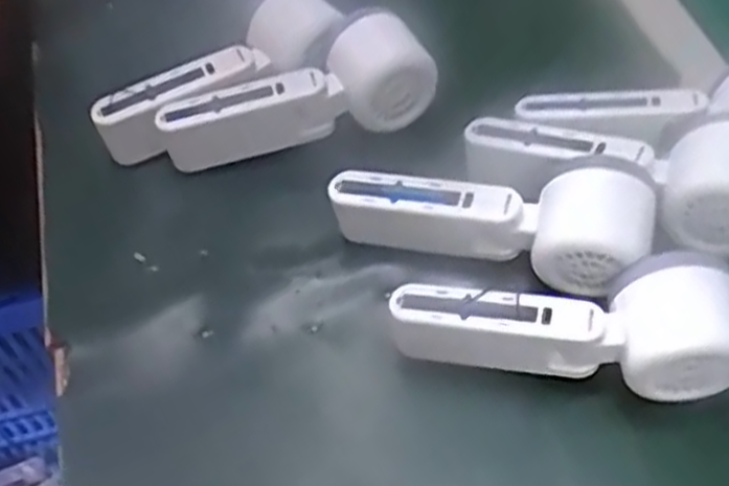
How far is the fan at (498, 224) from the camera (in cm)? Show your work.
Opposite edges: (340, 230), (653, 230)
Real size ≈ 16.9 cm
Size in pixels = 653 − 340 = 313 px
Focal length ≈ 820 px
Depth = focal length × real size / size in pixels = 820 × 16.9 / 313 = 44.3 cm
